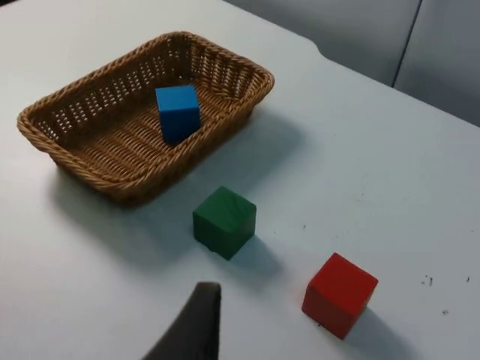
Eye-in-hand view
Operator: how wide would u say the red cube at (339, 292) is
A: 5.2 cm
B: 9.0 cm
Robot: A
Operator: I want to know how far the red cube at (339, 292) is from the camera.
A: 74.2 cm
B: 130.7 cm
C: 42.2 cm
D: 230.1 cm
Robot: C
Operator: narrower than 14 cm, the green cube at (223, 219)?
A: Yes
B: No
Robot: A
Operator: If you stretched a string from the red cube at (339, 292) straight to the green cube at (223, 219), how long would it be?
A: 22.1 cm
B: 35.9 cm
C: 8.4 cm
D: 13.6 cm
Robot: D
Operator: dist the small blue cube at (178, 108) to the basket at (97, 127)?
A: 12.9 cm
B: 6.1 cm
Robot: A
